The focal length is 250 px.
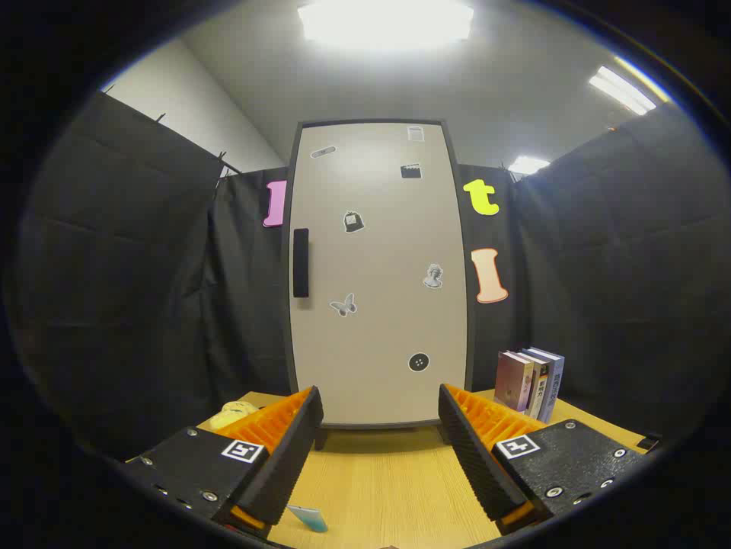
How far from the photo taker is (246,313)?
3.813ft

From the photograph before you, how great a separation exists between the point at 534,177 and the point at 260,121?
2777 mm

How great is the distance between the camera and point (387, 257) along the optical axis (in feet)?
1.518

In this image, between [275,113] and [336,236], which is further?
[275,113]

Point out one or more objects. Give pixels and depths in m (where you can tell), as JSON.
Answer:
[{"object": "tall pale cabinet", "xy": [380, 274], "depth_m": 0.461}, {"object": "wooden table", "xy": [384, 480]}, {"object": "black vertical handle", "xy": [301, 262], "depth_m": 0.458}]

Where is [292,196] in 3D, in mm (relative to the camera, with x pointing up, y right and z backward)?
(188, -155, -485)

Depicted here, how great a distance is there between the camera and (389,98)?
189.7 cm

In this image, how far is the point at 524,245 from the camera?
3.810 ft

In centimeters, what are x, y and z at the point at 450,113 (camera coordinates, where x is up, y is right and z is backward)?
(203.0, 87.6, -206.3)

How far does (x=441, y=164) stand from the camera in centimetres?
47.2

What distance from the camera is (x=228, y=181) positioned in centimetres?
136.6

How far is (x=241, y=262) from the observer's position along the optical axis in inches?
48.57

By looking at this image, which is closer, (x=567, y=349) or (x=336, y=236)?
(x=336, y=236)

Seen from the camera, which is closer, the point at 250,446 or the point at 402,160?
the point at 250,446

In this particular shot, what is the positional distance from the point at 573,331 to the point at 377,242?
3.254 ft

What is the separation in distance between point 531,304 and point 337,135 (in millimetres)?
1192

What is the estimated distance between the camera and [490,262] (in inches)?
49.20

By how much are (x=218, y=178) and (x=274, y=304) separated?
1.095m
